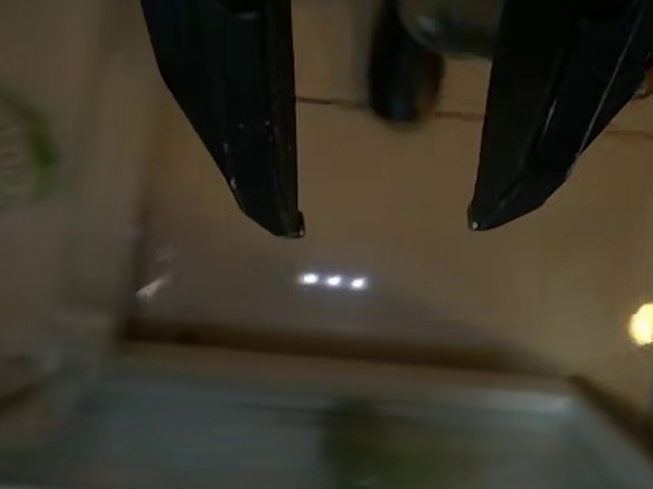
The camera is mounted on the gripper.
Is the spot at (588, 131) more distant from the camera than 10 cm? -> no
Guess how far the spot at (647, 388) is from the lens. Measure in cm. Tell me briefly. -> Maybe 71.4 cm.
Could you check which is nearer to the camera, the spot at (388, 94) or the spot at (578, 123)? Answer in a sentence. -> The spot at (578, 123) is nearer.
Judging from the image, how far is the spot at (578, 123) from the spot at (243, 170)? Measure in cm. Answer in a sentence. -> That's roughly 4.2 cm.
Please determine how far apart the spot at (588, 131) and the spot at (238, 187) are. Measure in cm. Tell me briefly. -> Best guess: 4.6 cm.
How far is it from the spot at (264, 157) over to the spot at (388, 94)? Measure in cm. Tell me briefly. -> 58.0 cm
